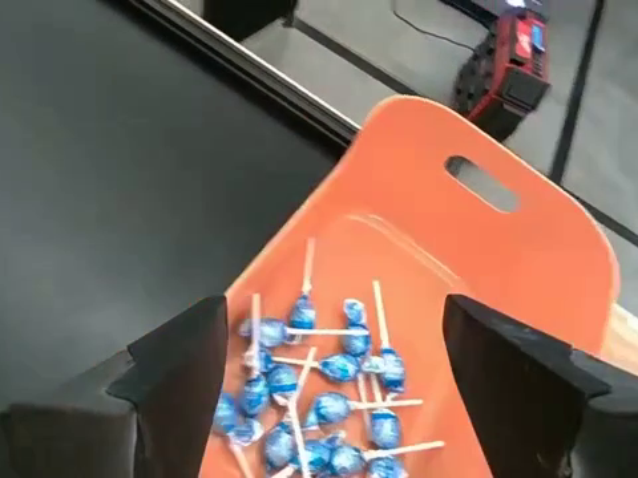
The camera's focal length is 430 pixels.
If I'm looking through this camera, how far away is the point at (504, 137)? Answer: 61.6 in
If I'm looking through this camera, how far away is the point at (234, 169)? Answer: 14.3 in
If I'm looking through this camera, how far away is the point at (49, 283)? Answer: 10.7 in
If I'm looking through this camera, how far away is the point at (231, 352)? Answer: 11.2 in
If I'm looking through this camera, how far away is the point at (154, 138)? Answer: 13.8 in
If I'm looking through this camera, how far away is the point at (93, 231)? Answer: 11.7 in
